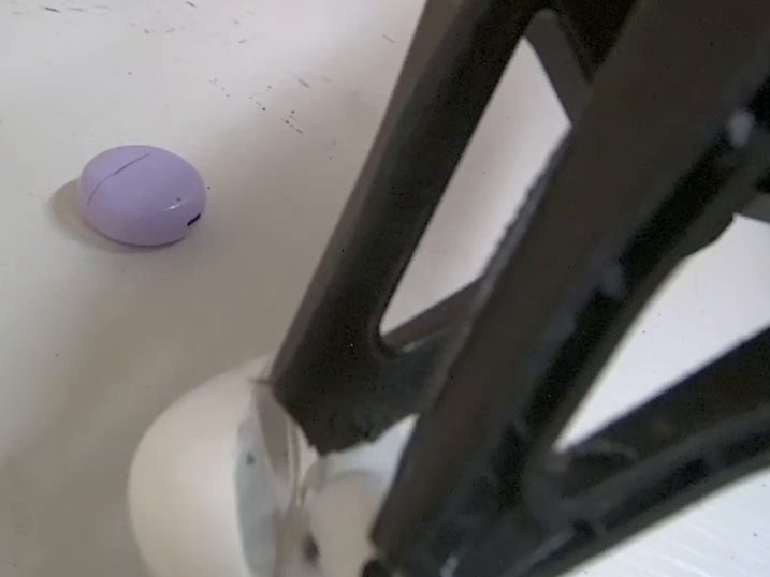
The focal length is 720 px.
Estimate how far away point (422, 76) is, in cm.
8.9
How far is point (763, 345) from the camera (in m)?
0.08
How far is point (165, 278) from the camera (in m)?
0.28
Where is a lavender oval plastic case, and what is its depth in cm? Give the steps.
Pixel: (137, 187)
Opposite edges: (78, 195), (205, 195)
Span in pixels = 205 - 78 = 127 px
True span ~ 4.8 cm
Distance = focal length * true span / span in pixels = 720 * 4.8 / 127 = 27.2 cm
